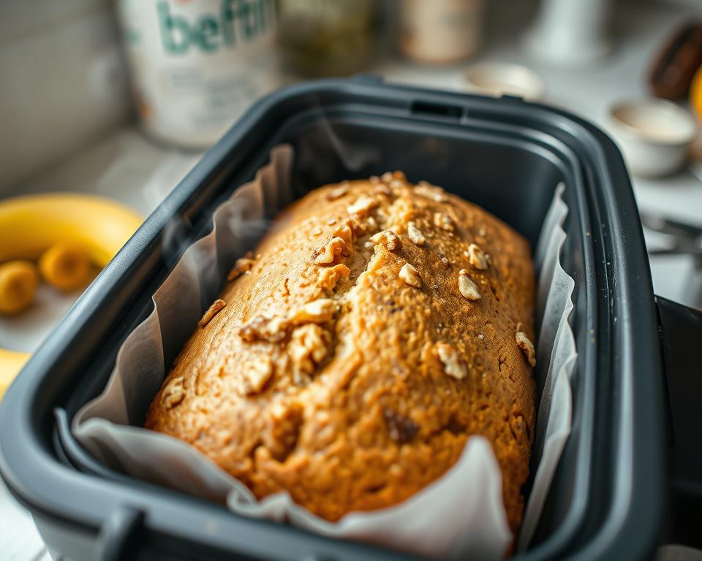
Which has the lower depth value, pixel (x=285, y=180) or the chopped walnut piece at (x=308, y=348)?
The chopped walnut piece at (x=308, y=348)
distance camera the golden brown bread crust at (x=363, y=350)
About 32.1 centimetres
Depth reading at pixel (x=699, y=376)?
About 32.6 centimetres
Range to pixel (x=374, y=392)?
About 31.3 centimetres
From the camera, how far is pixel (x=284, y=293)?
About 34.5 centimetres
Distance from the chopped walnut piece at (x=308, y=348) to pixel (x=699, y=376)?
About 12.9 centimetres
